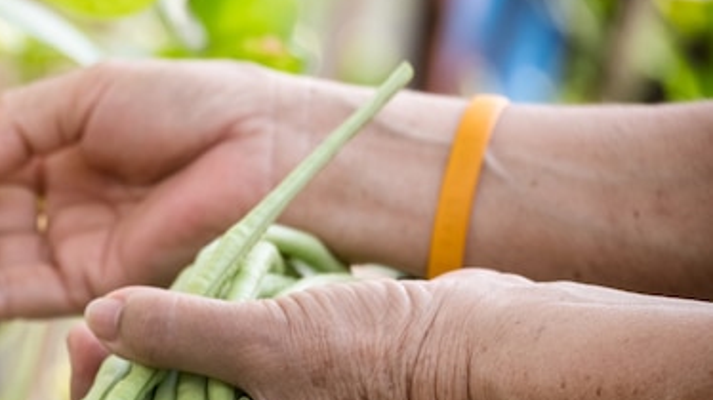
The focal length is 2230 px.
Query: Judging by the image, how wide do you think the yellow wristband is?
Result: 0.4 inches
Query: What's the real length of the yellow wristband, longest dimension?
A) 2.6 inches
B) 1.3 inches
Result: A
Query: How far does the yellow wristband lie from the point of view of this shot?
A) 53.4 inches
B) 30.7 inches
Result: B
